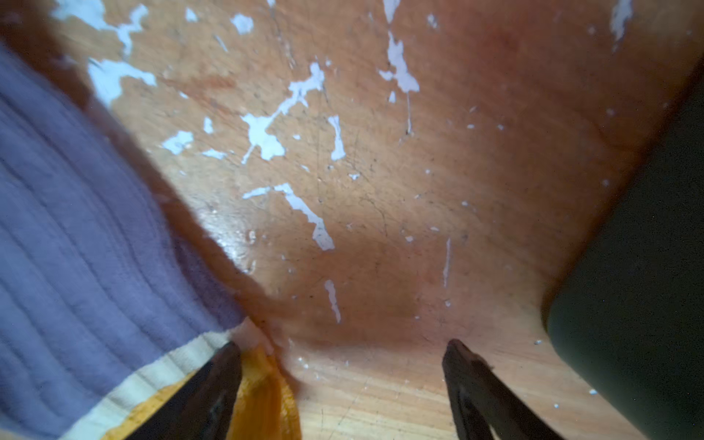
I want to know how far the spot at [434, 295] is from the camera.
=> 108 mm
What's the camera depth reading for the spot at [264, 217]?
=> 95 mm
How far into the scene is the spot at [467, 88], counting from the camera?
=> 93 mm
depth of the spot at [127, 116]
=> 84 mm
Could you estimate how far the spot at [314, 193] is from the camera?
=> 95 mm
